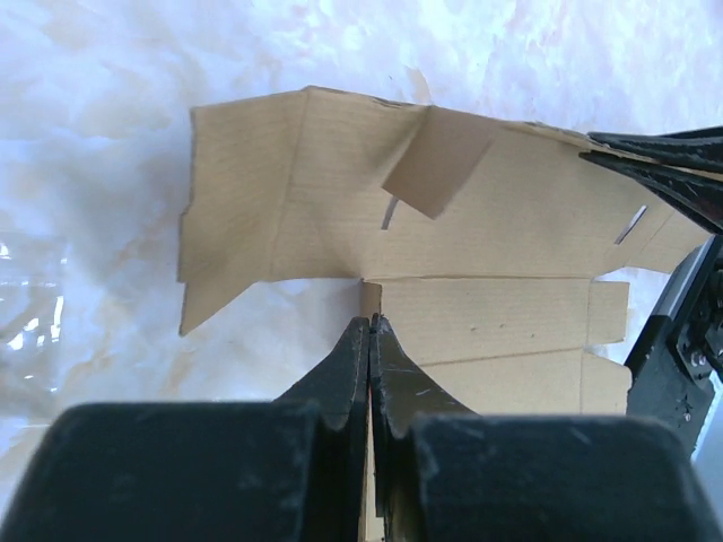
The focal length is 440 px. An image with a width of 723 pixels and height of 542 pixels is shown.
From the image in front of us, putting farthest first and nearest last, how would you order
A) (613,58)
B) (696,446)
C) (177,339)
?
(696,446) → (613,58) → (177,339)

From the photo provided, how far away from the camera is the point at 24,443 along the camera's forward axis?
0.515ft

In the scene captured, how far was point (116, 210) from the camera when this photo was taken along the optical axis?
0.568 ft

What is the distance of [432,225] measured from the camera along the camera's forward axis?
0.225m

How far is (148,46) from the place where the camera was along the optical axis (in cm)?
18.0

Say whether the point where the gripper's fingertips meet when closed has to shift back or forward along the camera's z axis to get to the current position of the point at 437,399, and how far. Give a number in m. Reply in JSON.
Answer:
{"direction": "back", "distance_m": 0.067}

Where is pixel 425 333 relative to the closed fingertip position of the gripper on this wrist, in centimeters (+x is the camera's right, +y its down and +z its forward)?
(3.1, 1.5, 9.6)

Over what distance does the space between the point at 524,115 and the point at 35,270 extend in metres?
0.288

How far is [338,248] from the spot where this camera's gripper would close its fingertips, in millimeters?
69

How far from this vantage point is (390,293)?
9.16 inches

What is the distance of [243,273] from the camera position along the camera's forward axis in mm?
187

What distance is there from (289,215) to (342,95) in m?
0.053

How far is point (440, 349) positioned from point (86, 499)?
230 mm

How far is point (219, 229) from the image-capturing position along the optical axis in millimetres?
156

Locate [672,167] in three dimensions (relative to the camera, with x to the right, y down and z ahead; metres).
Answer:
(0.124, -0.042, 0.177)

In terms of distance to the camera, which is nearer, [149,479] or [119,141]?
[149,479]

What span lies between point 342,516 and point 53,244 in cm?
15.6

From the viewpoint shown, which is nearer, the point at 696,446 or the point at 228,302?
the point at 228,302

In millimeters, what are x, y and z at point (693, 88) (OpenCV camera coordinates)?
(320, -180, 429)

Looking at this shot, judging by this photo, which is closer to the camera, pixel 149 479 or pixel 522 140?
pixel 149 479

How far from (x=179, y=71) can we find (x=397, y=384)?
0.169 m

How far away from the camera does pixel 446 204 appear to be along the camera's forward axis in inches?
5.97

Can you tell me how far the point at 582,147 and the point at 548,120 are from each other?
0.119 meters

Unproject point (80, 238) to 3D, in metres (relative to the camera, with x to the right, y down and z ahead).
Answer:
(-0.109, -0.013, 0.167)

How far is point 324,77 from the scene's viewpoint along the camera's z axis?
22.1 cm

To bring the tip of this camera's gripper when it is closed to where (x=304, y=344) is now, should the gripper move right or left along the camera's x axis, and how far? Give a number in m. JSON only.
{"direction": "left", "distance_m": 0.031}

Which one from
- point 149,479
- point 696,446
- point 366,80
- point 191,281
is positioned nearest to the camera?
point 149,479
